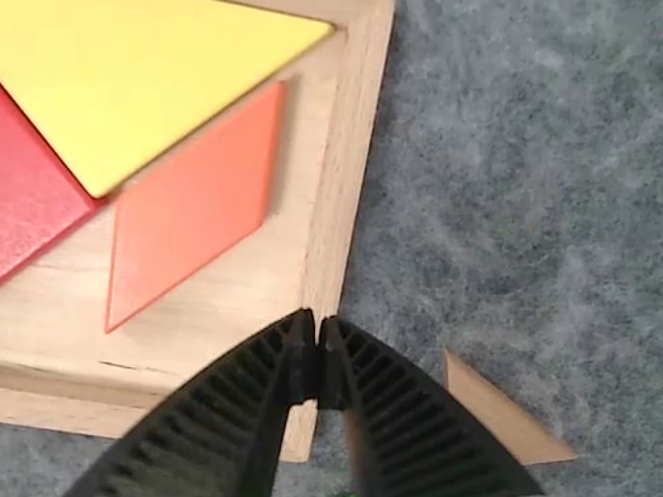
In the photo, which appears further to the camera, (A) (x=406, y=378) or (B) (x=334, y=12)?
(B) (x=334, y=12)

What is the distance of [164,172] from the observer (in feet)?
0.486

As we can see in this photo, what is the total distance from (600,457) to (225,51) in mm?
153

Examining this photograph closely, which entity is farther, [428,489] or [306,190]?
[306,190]

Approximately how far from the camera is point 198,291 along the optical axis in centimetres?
15.9

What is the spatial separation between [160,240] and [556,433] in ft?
0.403

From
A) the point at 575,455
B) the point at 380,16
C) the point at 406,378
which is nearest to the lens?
the point at 406,378

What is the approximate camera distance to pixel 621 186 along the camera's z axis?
0.155 metres

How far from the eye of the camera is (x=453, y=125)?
0.497ft

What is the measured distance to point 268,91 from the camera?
14.5 centimetres

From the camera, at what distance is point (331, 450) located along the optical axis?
0.170m

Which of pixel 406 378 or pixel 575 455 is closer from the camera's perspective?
pixel 406 378

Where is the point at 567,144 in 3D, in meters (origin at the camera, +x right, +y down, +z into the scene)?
(0.062, -0.027, 0.153)

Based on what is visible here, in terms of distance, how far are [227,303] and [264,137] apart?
46 millimetres

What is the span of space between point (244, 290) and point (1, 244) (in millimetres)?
60

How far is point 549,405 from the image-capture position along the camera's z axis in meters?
0.168

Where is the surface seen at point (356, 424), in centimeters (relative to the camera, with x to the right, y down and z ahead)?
(0.4, 2.9, 9.9)

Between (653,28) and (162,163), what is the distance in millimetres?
129

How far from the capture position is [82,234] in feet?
0.510

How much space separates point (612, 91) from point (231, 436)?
0.415 ft

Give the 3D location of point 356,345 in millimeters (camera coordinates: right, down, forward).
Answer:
(5, 20, 125)

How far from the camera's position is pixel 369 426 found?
9.7cm

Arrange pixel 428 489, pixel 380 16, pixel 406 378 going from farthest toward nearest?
pixel 380 16 → pixel 406 378 → pixel 428 489
